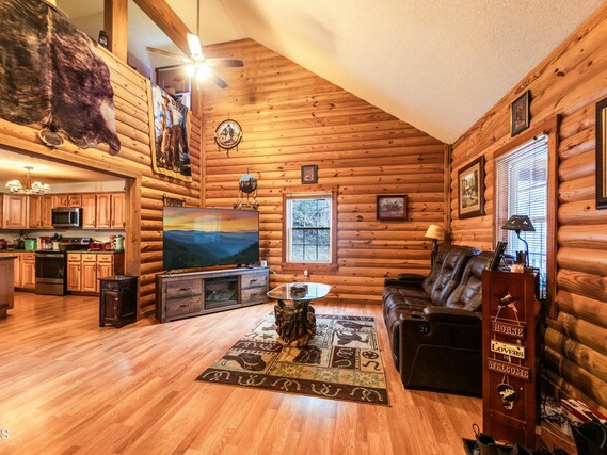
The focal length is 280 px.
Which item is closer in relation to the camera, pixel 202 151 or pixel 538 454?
pixel 538 454

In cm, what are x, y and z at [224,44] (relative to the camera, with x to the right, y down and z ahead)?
(-168, -388, 576)

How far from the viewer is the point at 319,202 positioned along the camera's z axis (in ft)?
17.9

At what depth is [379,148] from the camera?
17.1 ft

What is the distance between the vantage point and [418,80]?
3466mm

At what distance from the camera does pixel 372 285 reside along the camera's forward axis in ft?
17.0

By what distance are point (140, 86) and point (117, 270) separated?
11.7 feet

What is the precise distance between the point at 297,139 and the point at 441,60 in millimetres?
2983

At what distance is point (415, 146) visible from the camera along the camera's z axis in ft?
16.7

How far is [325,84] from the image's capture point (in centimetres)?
537

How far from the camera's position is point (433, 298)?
341 cm

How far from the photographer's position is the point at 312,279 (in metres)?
5.36

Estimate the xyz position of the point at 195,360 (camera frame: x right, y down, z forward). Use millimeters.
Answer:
(-1086, 1337, 2723)

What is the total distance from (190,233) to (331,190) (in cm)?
267

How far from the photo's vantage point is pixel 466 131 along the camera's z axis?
4.18 m

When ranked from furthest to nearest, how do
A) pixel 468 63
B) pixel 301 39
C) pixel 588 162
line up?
pixel 301 39 > pixel 468 63 > pixel 588 162

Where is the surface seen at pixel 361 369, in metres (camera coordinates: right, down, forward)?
(0.54, 1.34, 2.61)

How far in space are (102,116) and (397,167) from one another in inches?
183

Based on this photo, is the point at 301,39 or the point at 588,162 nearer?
the point at 588,162

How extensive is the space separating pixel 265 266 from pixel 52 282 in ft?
14.7

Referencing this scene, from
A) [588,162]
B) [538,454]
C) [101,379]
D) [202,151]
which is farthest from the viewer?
[202,151]

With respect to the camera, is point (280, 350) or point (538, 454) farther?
point (280, 350)

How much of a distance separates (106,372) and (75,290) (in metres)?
4.22
